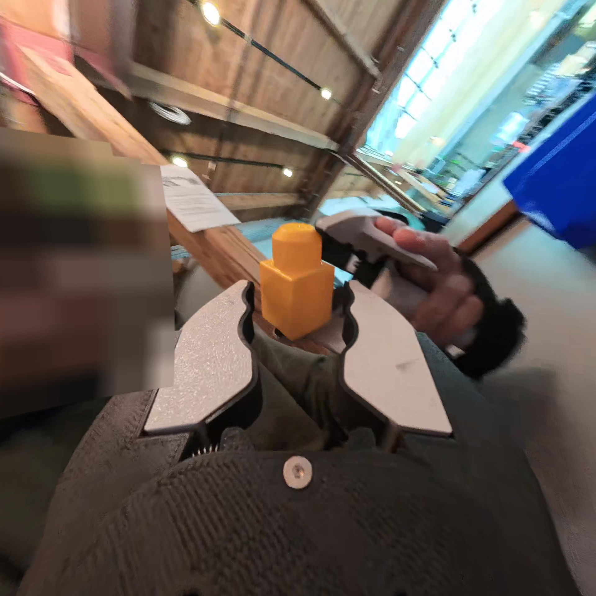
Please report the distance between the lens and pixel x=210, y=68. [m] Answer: 2.519 m.
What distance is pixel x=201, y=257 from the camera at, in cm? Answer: 109.3 cm.
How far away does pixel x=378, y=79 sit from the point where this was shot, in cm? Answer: 430.1 cm.
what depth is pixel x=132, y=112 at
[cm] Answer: 226.2 cm.
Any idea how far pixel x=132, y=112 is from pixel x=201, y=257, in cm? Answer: 218.4 cm.
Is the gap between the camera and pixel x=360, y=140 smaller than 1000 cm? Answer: Yes.
